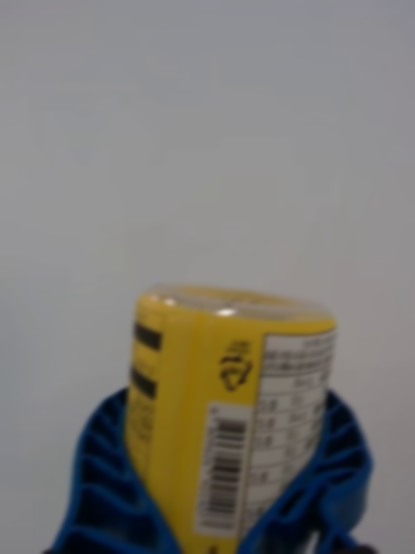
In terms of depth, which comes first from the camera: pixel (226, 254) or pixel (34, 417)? pixel (226, 254)
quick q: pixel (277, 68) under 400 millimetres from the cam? yes
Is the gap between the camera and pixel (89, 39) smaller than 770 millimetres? yes
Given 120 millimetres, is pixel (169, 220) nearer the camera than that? no
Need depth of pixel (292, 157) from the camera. 249 millimetres
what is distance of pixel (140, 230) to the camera 302 millimetres
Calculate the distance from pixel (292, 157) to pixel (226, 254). 86 millimetres
